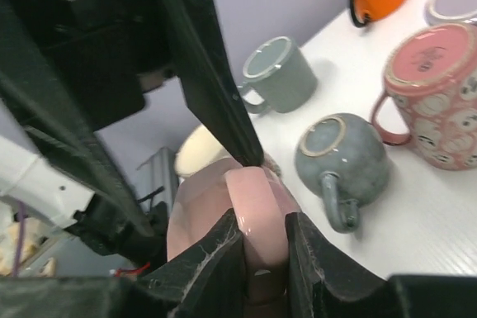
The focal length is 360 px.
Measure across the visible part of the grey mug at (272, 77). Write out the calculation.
True span ≈ 11.6 cm
Edge pixels: (255, 50), (292, 110)
Apparent span = √((292 − 255)² + (110 − 50)²) = 70 px
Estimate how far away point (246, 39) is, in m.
0.723
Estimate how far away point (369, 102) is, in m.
0.494
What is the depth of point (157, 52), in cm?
18.7
